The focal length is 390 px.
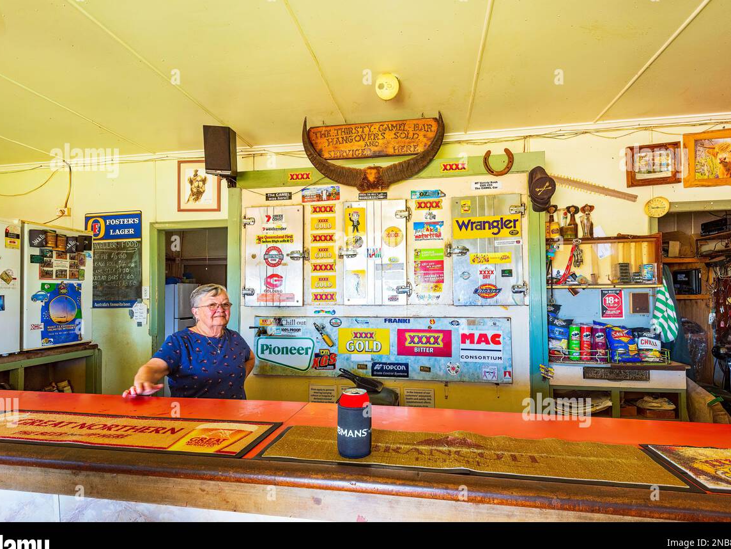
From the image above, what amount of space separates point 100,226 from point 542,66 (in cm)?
468

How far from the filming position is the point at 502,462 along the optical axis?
1.05 meters

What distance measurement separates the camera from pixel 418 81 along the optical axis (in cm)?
284

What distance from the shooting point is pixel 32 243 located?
3407mm

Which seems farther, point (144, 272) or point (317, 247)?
point (144, 272)

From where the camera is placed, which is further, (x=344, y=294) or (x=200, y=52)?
(x=344, y=294)

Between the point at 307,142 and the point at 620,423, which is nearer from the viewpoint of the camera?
the point at 620,423

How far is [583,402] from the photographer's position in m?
3.28

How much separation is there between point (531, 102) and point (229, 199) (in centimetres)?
285

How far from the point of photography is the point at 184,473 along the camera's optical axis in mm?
1056

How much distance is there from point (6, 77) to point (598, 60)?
4.05 m

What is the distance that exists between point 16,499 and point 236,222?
2.81 metres

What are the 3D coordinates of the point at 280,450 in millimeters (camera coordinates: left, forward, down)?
(248, 1149, 514)

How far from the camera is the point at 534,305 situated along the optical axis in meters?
3.31

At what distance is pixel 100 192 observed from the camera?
14.7 ft

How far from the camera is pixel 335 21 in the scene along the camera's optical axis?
2201 mm

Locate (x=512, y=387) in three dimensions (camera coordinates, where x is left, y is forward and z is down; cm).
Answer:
(-125, 334, 96)

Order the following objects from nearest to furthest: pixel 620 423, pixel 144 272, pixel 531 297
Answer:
pixel 620 423 → pixel 531 297 → pixel 144 272

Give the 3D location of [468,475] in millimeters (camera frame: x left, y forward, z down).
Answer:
(-257, 976, 501)

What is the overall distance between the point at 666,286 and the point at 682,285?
1.84m

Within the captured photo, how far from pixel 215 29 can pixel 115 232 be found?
307cm

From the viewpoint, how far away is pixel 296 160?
4.09 m

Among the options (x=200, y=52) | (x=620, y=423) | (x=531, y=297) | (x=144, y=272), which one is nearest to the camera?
(x=620, y=423)
